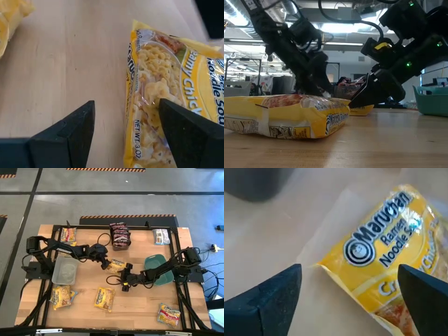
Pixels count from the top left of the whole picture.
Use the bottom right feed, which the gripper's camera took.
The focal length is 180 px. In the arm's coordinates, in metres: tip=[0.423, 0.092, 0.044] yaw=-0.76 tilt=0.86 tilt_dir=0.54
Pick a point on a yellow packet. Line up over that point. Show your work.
Yellow packet: at (396, 254)
Spot straight below the gripper: (338, 278)
Error right in the picture ≈ 0.046 m
Error up in the picture ≈ 0.021 m
Picture right, in the arm's axes = (cos(yaw), sin(yaw)) = (cos(-0.76), sin(-0.76)) = (0.725, -0.689)
Picture up, in the arm's axes = (-sin(yaw), cos(yaw)) = (0.689, 0.725)
Move = error right × picture right + error up × picture up = 0.046 × (0.725, -0.689) + 0.021 × (0.689, 0.725) = (0.048, -0.016) m
Goal = tip + move = (0.423, 0.092) + (0.048, -0.016) = (0.471, 0.076) m
Length of the move = √(0.048² + (-0.016)²) = 0.051 m
Lined up before moving (within 0.02 m)? 0.051 ≥ 0.02, so no
